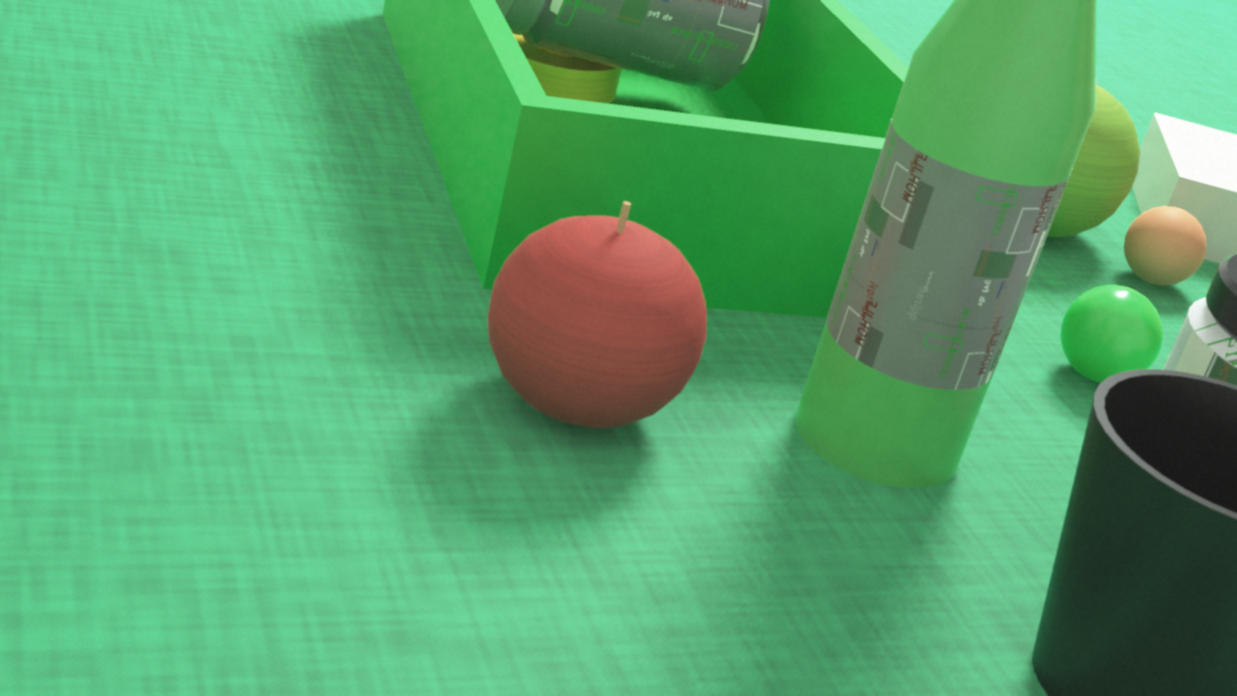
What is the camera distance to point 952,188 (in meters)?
0.520

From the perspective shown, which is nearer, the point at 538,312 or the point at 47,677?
the point at 47,677

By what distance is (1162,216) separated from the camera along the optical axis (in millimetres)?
772

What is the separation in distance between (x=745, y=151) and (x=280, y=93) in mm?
239

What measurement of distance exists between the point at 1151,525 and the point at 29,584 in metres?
0.291

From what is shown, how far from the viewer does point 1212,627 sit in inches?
17.36

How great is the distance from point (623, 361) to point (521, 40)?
34.3 centimetres

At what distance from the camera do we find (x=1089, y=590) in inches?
18.13

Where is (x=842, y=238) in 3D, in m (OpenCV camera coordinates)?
(0.088, -0.043, 0.657)

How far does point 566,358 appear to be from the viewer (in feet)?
1.707

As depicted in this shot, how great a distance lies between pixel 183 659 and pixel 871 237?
0.258 m

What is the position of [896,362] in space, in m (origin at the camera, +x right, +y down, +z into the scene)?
(0.091, 0.005, 0.549)

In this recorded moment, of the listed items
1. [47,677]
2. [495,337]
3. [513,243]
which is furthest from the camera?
[513,243]

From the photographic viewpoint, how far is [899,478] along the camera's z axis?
568mm

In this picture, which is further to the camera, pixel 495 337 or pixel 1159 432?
pixel 495 337

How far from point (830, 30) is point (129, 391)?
0.412m

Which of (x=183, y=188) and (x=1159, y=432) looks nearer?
(x=1159, y=432)

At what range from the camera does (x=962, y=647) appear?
1.629ft

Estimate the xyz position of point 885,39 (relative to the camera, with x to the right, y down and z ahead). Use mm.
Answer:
(169, -195, 1053)

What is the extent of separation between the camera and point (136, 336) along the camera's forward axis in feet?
1.783

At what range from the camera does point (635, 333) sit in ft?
1.704

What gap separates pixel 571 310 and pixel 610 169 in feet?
0.370

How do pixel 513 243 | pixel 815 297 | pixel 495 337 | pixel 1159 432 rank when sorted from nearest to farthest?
pixel 1159 432 < pixel 495 337 < pixel 513 243 < pixel 815 297
